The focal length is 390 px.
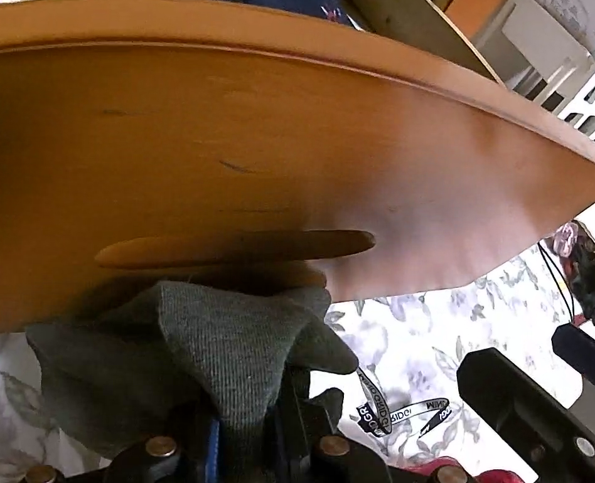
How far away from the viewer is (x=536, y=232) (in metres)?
0.193

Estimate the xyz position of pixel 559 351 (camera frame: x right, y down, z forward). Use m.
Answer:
(0.147, 0.055, 0.170)

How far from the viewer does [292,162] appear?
3.63 inches

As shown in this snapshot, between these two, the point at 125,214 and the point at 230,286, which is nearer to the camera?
the point at 125,214

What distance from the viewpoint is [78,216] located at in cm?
8.6

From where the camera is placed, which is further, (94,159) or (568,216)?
(568,216)

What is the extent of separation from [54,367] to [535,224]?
243 mm

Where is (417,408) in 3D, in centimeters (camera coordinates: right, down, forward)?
(12.4, 16.2, 34.5)

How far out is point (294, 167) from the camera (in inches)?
3.71

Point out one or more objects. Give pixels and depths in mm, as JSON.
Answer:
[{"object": "drawer", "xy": [181, 145], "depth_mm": 76}]

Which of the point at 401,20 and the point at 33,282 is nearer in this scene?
the point at 33,282

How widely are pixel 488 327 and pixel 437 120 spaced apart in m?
0.428

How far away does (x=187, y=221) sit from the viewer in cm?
10.3

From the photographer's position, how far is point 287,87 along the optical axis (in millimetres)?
70

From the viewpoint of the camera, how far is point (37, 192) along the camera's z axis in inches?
2.87

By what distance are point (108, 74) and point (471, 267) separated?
0.224 meters

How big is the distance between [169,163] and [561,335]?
0.673 ft

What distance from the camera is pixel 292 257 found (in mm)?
143
